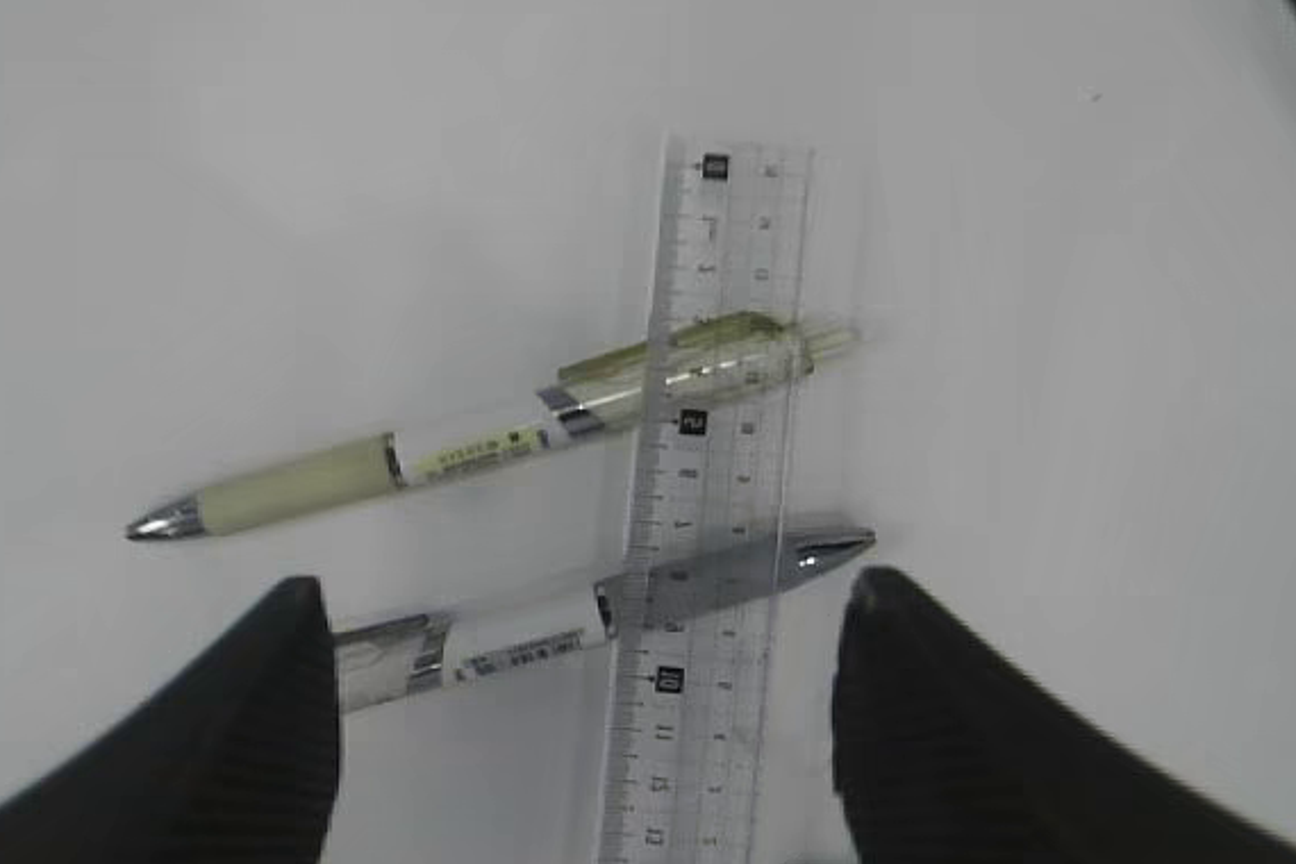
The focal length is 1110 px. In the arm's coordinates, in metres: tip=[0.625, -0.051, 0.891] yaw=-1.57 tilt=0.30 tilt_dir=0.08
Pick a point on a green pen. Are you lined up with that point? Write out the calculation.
Green pen: pixel (485, 437)
Spot straight below the gripper: (582, 435)
Gap right in the image ≈ -0.019 m
Gap up in the image ≈ 0.000 m
Image right, in the arm's axes = (cos(yaw), sin(yaw)) = (cos(-1.57), sin(-1.57)) = (0.001, -1.000)
Image up, in the arm's axes = (-sin(yaw), cos(yaw)) = (1.000, 0.001)
Move = gap right * image right + gap up * image up = -0.019 * (0.001, -1.000) + 0.000 * (1.000, 0.001) = (0.000, 0.019) m
Goal = tip + move = (0.625, -0.051) + (0.000, 0.019) = (0.625, -0.032) m
Length of the move = sqrt(0.000^2 + 0.019^2) = 0.019 m
Lined up (within 0.02 m)? 0.019 < 0.02, so yes
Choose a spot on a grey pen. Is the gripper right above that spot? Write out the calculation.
Grey pen: pixel (610, 605)
Spot straight below the gripper: (582, 435)
Gap right in the image ≈ 0.005 m
Gap up in the image ≈ -0.033 m
Image right, in the arm's axes = (cos(yaw), sin(yaw)) = (cos(-1.57), sin(-1.57)) = (0.001, -1.000)
Image up, in the arm's axes = (-sin(yaw), cos(yaw)) = (1.000, 0.001)
Move = gap right * image right + gap up * image up = 0.005 * (0.001, -1.000) + (-0.033) * (1.000, 0.001) = (-0.033, -0.005) m
Goal = tip + move = (0.625, -0.051) + (-0.033, -0.005) = (0.592, -0.056) m
Length of the move = sqrt((-0.033)^2 + (-0.005)^2) = 0.033 m
Lined up (within 0.02 m)? 0.033 >= 0.02, so no
